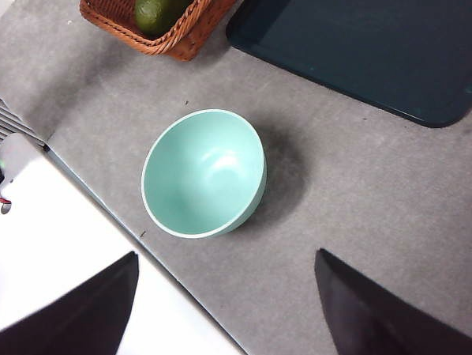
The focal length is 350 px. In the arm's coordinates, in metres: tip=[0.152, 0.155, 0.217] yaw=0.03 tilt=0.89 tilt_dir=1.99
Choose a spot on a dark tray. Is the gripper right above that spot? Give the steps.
Dark tray: at (361, 42)
Spot straight below the gripper: (329, 307)
Error right in the image: about 0.060 m
Error up in the image: about 0.241 m
Image right, in the arm's axes = (cos(yaw), sin(yaw)) = (cos(0.03), sin(0.03)) = (1.000, 0.030)
Image up, in the arm's axes = (-sin(yaw), cos(yaw)) = (-0.030, 1.000)
Move = error right * image right + error up * image up = 0.060 * (1.000, 0.030) + 0.241 * (-0.030, 1.000) = (0.053, 0.243) m
Target = tip + move = (0.152, 0.155) + (0.053, 0.243) = (0.205, 0.398) m
Distance to move = sqrt(0.053^2 + 0.243^2) = 0.249 m
Lined up (within 0.02 m)? 0.249 >= 0.02, so no
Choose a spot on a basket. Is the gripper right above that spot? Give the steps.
Basket: at (176, 31)
Spot straight below the gripper: (329, 307)
Error right in the image: about -0.112 m
Error up in the image: about 0.267 m
Image right, in the arm's axes = (cos(yaw), sin(yaw)) = (cos(0.03), sin(0.03)) = (1.000, 0.030)
Image up, in the arm's axes = (-sin(yaw), cos(yaw)) = (-0.030, 1.000)
Move = error right * image right + error up * image up = -0.112 * (1.000, 0.030) + 0.267 * (-0.030, 1.000) = (-0.120, 0.264) m
Target = tip + move = (0.152, 0.155) + (-0.120, 0.264) = (0.032, 0.419) m
Distance to move = sqrt((-0.120)^2 + 0.264^2) = 0.290 m
Lined up (within 0.02 m)? 0.290 >= 0.02, so no
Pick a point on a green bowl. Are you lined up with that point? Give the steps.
Green bowl: at (203, 172)
Spot straight below the gripper: (329, 307)
Error right in the image: about -0.109 m
Error up in the image: about 0.131 m
Image right, in the arm's axes = (cos(yaw), sin(yaw)) = (cos(0.03), sin(0.03)) = (1.000, 0.030)
Image up, in the arm's axes = (-sin(yaw), cos(yaw)) = (-0.030, 1.000)
Move = error right * image right + error up * image up = -0.109 * (1.000, 0.030) + 0.131 * (-0.030, 1.000) = (-0.113, 0.128) m
Target = tip + move = (0.152, 0.155) + (-0.113, 0.128) = (0.039, 0.283) m
Distance to move = sqrt((-0.113)^2 + 0.128^2) = 0.171 m
Lined up (within 0.02 m)? 0.171 >= 0.02, so no
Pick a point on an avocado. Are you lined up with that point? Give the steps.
Avocado: at (160, 7)
Spot straight below the gripper: (329, 307)
Error right in the image: about -0.145 m
Error up in the image: about 0.331 m
Image right, in the arm's axes = (cos(yaw), sin(yaw)) = (cos(0.03), sin(0.03)) = (1.000, 0.030)
Image up, in the arm's axes = (-sin(yaw), cos(yaw)) = (-0.030, 1.000)
Move = error right * image right + error up * image up = -0.145 * (1.000, 0.030) + 0.331 * (-0.030, 1.000) = (-0.155, 0.327) m
Target = tip + move = (0.152, 0.155) + (-0.155, 0.327) = (-0.003, 0.482) m
Distance to move = sqrt((-0.155)^2 + 0.327^2) = 0.362 m
Lined up (within 0.02 m)? 0.362 >= 0.02, so no
